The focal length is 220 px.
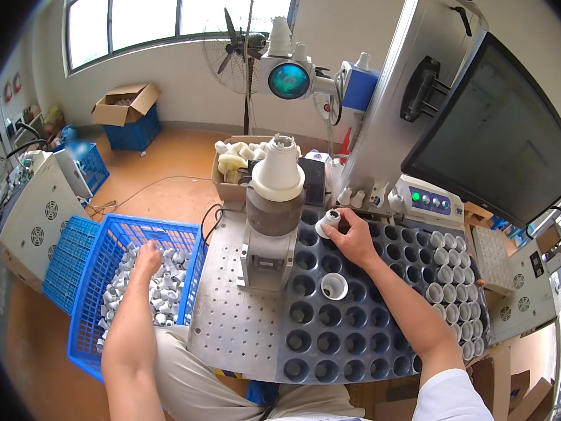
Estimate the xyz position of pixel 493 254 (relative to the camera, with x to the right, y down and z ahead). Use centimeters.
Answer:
(155.8, 30.7, 96.2)

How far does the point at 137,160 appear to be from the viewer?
1813 millimetres

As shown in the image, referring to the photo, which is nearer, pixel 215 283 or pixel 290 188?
pixel 290 188

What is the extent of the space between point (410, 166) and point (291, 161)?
24.4 centimetres

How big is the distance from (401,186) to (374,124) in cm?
29.0

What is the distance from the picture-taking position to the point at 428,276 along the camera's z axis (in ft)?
1.382

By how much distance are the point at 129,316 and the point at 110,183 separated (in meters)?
1.938

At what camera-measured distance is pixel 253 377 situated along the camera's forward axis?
339mm

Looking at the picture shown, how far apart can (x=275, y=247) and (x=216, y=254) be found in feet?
0.644

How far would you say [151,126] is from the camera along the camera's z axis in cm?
185.6

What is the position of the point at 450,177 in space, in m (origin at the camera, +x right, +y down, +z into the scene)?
(0.318, -0.068, 0.312)

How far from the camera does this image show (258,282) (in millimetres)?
420

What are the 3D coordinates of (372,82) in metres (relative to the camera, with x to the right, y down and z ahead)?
(0.189, -0.278, 0.372)

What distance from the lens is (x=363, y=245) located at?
1.285 feet

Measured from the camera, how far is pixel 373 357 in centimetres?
29.6

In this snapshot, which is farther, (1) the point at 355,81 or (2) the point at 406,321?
(1) the point at 355,81

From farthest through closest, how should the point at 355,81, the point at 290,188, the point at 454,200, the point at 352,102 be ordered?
1. the point at 454,200
2. the point at 352,102
3. the point at 355,81
4. the point at 290,188

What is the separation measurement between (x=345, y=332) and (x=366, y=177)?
363 mm

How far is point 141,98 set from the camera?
149.2cm

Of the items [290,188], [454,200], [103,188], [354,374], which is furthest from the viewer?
[103,188]

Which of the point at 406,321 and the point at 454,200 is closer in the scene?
the point at 406,321

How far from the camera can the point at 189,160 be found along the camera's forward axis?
1861mm

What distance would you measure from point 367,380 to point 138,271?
482 mm
